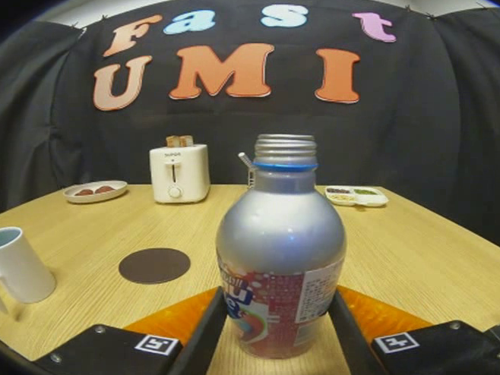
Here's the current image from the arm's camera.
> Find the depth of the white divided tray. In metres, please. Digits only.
0.580
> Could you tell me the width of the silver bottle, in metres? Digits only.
0.062
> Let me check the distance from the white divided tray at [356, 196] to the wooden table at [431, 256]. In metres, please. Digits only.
0.307
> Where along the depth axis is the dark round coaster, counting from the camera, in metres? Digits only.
0.283
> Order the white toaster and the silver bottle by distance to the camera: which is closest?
silver bottle
